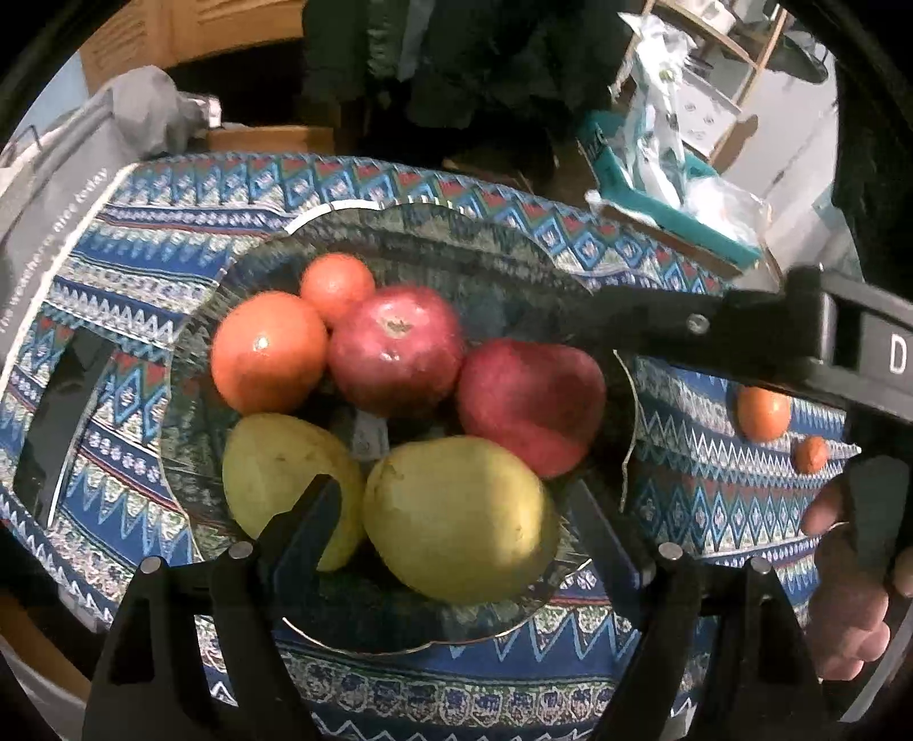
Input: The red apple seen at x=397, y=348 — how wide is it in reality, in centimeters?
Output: Edge to edge, the red apple seen at x=397, y=348 spans 6.5cm.
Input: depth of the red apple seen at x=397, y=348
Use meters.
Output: The camera sees the red apple seen at x=397, y=348 at a depth of 0.149m.
